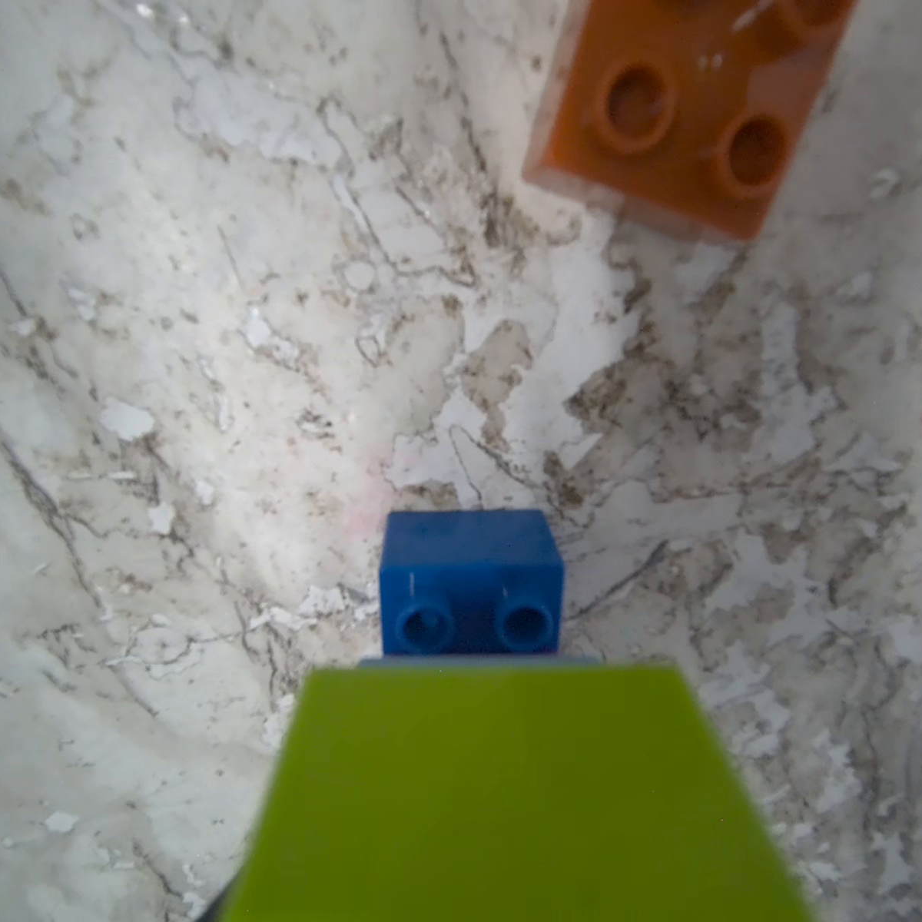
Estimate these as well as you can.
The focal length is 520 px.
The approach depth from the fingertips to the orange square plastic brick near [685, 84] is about 14mm.
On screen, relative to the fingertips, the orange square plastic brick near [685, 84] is higher.
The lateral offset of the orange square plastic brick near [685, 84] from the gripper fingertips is 28mm right.
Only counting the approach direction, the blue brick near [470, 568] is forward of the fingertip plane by 9mm.
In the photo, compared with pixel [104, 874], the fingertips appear higher.
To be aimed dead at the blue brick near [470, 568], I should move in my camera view up.
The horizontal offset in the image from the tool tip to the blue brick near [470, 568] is 2mm right.
